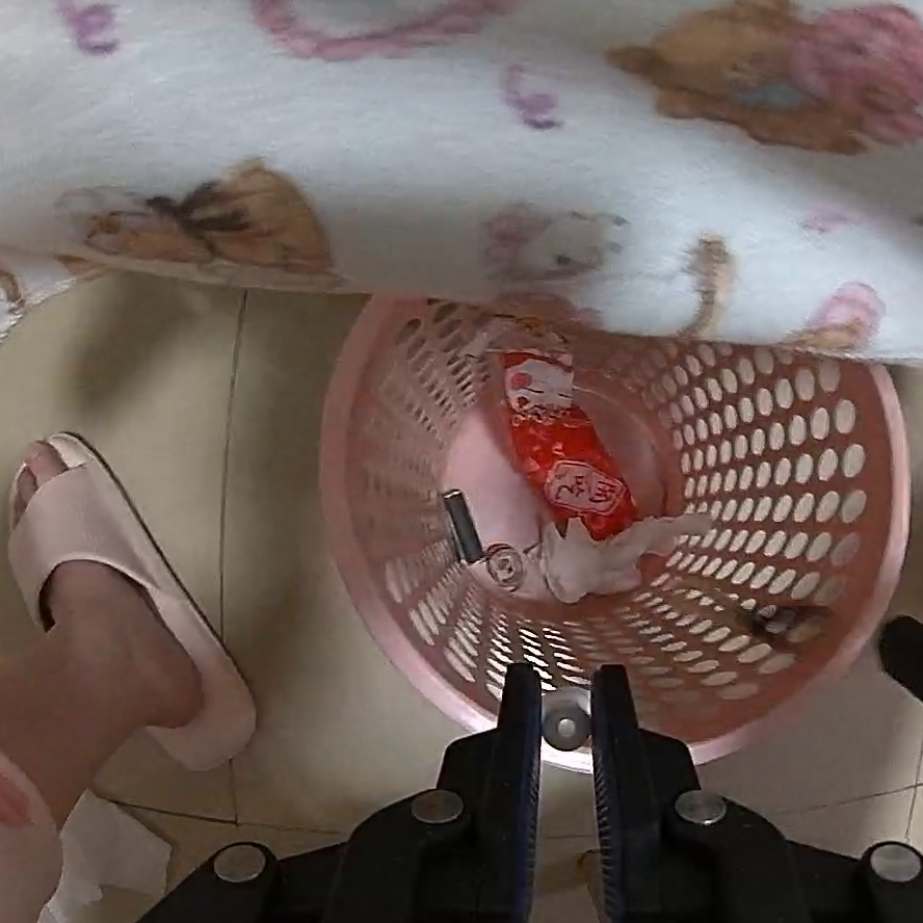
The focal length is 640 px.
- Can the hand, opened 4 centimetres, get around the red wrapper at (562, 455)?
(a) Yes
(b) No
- (b) No
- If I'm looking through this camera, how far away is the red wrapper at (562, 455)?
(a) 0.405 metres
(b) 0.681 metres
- (a) 0.405 metres
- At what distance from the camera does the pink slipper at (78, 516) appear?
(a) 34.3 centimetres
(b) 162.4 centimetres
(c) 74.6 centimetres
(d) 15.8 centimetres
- (a) 34.3 centimetres
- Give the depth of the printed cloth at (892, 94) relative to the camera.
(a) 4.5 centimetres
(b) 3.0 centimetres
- (a) 4.5 centimetres
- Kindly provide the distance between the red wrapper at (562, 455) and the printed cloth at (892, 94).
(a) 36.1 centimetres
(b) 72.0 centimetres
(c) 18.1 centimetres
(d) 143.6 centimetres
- (a) 36.1 centimetres
